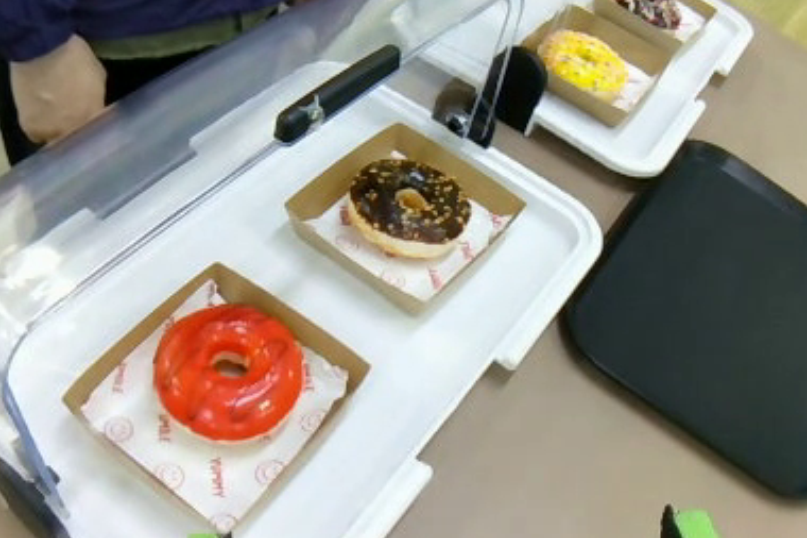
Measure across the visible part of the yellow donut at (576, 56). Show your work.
Real span ≈ 8.9 cm
Opposite edges: (546, 41), (623, 82)
Apparent span = √((623 - 546)² + (82 - 41)²) = 87 px
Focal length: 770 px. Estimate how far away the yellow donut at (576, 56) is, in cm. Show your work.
Distance = focal length · real span / apparent span = 770 · 8.9 / 87 = 78.8 cm
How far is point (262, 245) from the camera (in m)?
0.565
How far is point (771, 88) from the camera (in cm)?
87.0
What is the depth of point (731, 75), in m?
0.866
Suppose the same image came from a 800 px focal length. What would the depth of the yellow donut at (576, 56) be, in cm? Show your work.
Distance = focal length · real span / apparent span = 800 · 8.9 / 87 = 81.8 cm
